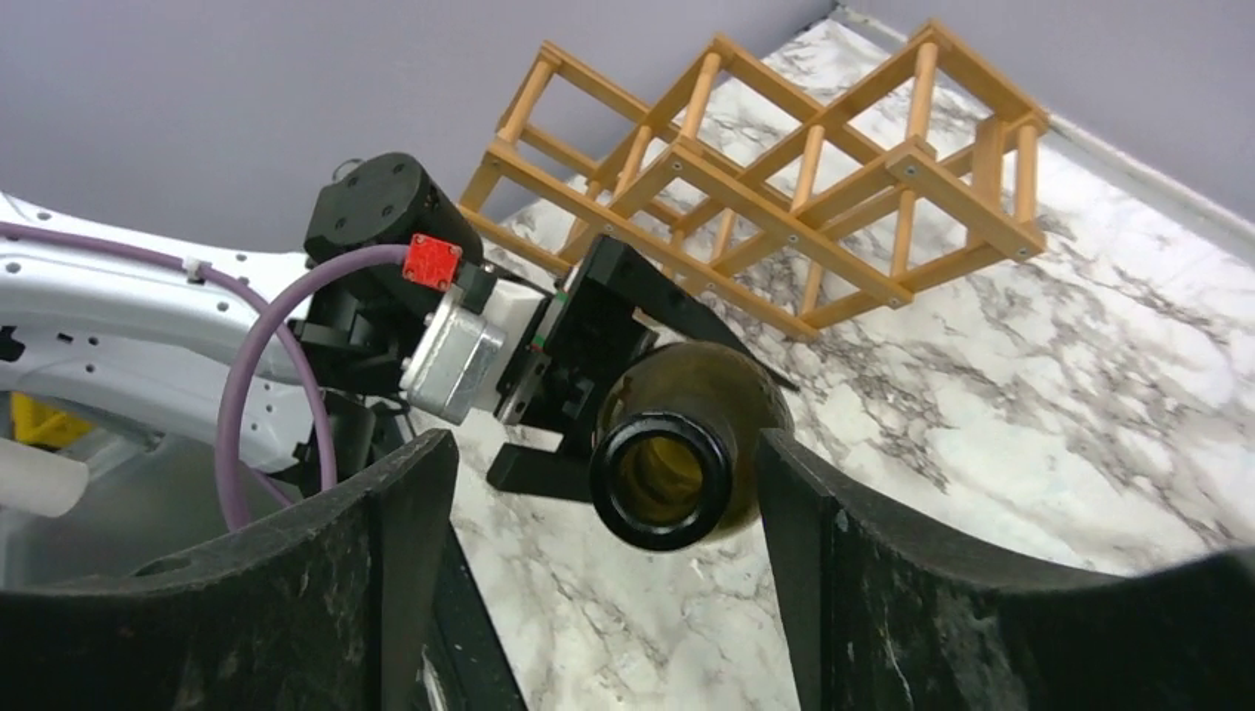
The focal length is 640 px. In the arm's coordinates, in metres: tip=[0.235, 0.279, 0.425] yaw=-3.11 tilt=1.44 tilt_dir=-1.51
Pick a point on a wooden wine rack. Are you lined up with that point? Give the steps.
Wooden wine rack: at (804, 221)
Going straight down, the gripper lands at: (761, 665)
Offset right in the image ~ 0.078 m
Offset up in the image ~ 0.275 m
Image right, in the arm's axes = (cos(yaw), sin(yaw)) = (cos(-3.11), sin(-3.11)) = (-1.000, -0.032)
Image up, in the arm's axes = (-sin(yaw), cos(yaw)) = (0.032, -1.000)
Move = offset right * image right + offset up * image up = 0.078 * (-1.000, -0.032) + 0.275 * (0.032, -1.000) = (-0.069, -0.277) m
Goal = tip + move = (0.235, 0.279) + (-0.069, -0.277) = (0.166, 0.002) m
Distance to move = sqrt((-0.069)**2 + (-0.277)**2) = 0.285 m
Lined up (within 0.02 m)? 0.285 >= 0.02, so no
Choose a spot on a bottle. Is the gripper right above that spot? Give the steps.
Bottle: at (708, 381)
Going straight down, the gripper lands at: (761, 665)
Offset right in the image ~ 0.020 m (as if seen from straight overhead; perspective puts the point's pixel left of the landing spot)
Offset up in the image ~ 0.032 m
Image right, in the arm's axes = (cos(yaw), sin(yaw)) = (cos(-3.11), sin(-3.11)) = (-1.000, -0.032)
Image up, in the arm's axes = (-sin(yaw), cos(yaw)) = (0.032, -1.000)
Move = offset right * image right + offset up * image up = 0.020 * (-1.000, -0.032) + 0.032 * (0.032, -1.000) = (-0.019, -0.033) m
Goal = tip + move = (0.235, 0.279) + (-0.019, -0.033) = (0.216, 0.246) m
Distance to move = sqrt((-0.019)**2 + (-0.033)**2) = 0.038 m
Lined up (within 0.02 m)? 0.038 >= 0.02, so no
